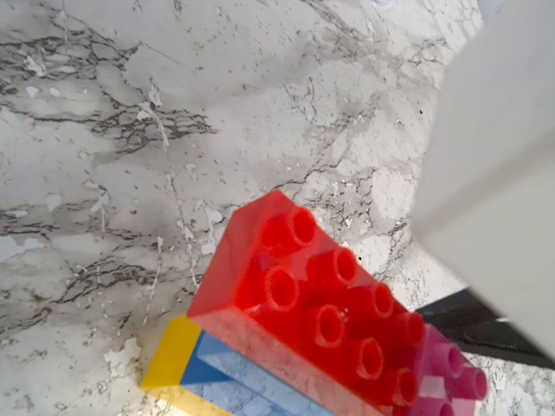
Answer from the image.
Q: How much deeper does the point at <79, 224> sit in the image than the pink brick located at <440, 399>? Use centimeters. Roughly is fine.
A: The extra depth of the point at <79, 224> over the pink brick located at <440, 399> is 7 cm.
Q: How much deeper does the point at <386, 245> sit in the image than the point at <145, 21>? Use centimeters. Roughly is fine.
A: The extra depth of the point at <386, 245> over the point at <145, 21> is 8 cm.
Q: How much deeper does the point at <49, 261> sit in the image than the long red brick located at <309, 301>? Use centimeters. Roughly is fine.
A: The extra depth of the point at <49, 261> over the long red brick located at <309, 301> is 8 cm.
